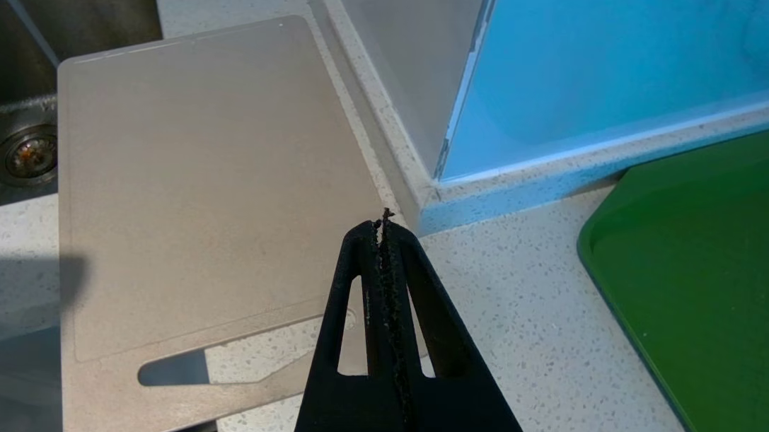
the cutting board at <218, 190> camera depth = 0.369 meters
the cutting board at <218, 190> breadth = 0.239 meters
